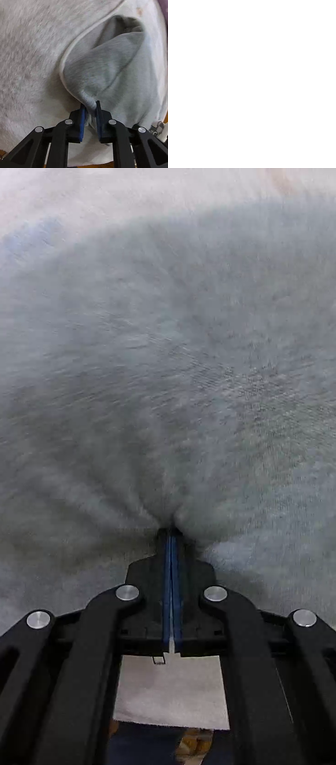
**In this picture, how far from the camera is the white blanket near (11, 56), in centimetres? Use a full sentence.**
Measured from the camera, the white blanket near (11, 56) is 9.3 cm away.

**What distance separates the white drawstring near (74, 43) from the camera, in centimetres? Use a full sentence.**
The distance from the camera to the white drawstring near (74, 43) comes out to 13.8 cm.

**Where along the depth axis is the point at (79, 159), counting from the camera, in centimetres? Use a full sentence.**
The distance from the camera to the point at (79, 159) comes out to 20.0 cm.

